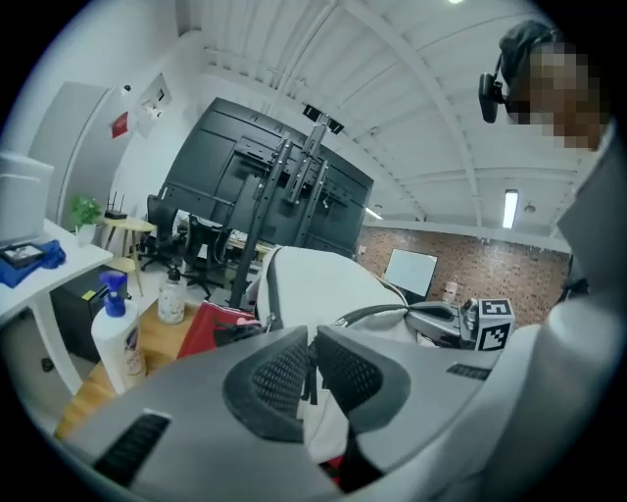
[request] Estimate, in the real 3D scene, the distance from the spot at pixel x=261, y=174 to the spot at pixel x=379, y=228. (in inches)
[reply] ~228.6 inches
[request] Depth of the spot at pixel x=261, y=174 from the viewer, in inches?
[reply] ~27.1 inches
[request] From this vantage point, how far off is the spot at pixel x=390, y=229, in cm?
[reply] ~535.7 centimeters
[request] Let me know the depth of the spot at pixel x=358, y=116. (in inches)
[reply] ~69.1 inches
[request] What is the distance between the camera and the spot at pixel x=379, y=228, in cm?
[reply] ~568.8 centimeters
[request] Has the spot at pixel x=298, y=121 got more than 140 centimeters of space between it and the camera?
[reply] yes
